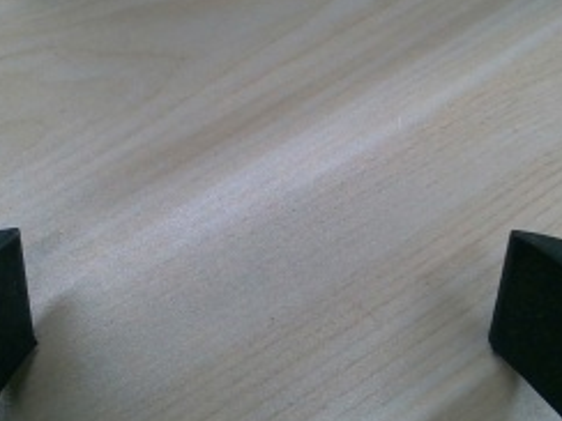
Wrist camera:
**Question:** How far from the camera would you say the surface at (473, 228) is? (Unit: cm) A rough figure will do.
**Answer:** Approximately 12 cm.

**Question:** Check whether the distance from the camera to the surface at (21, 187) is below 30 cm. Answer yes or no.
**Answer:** Yes.

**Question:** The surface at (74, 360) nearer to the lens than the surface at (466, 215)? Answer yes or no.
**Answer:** Yes.

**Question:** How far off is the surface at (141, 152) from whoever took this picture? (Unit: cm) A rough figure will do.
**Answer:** Approximately 12 cm.

